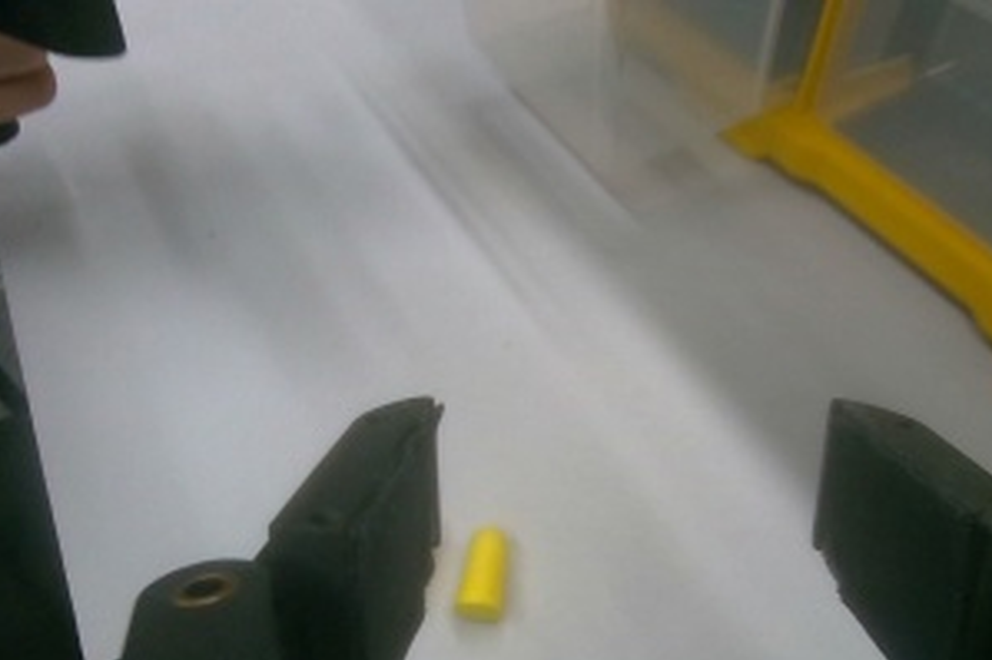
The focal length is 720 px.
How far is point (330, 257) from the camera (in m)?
0.27
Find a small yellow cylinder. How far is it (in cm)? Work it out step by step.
Pixel: (489, 555)
Endpoints: (477, 617), (492, 529)
Span in the image = sqrt((492 - 477)^2 + (617 - 529)^2) = 89 px
Real span: about 2.3 cm
Depth = focal length * real span / span in the image = 720 * 2.3 / 89 = 18.6 cm
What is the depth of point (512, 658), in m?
0.18
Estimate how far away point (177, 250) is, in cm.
26.9
